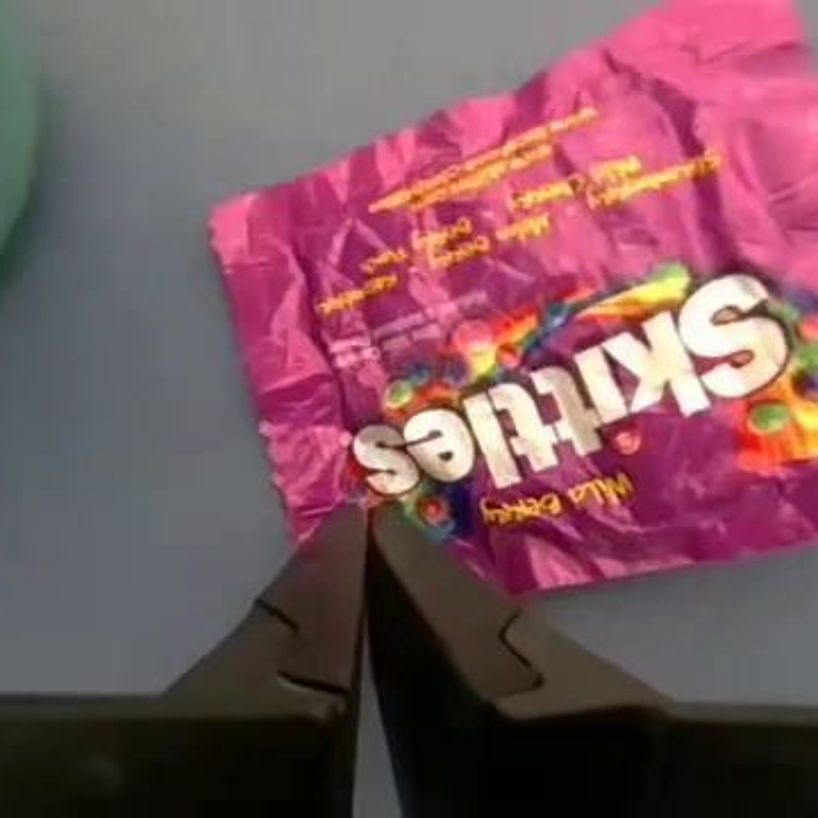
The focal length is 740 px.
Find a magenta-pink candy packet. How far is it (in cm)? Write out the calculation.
Position in the image: (580, 332)
Edges: (476, 100), (660, 567)
Size in pixels = √((660 − 476)² + (567 − 100)²) = 502 px
Actual size ≈ 7.4 cm
Distance from the camera = focal length × actual size / size in pixels = 740 × 7.4 / 502 = 10.9 cm
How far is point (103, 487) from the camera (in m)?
0.117
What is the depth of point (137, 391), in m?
0.119
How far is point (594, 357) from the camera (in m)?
0.103
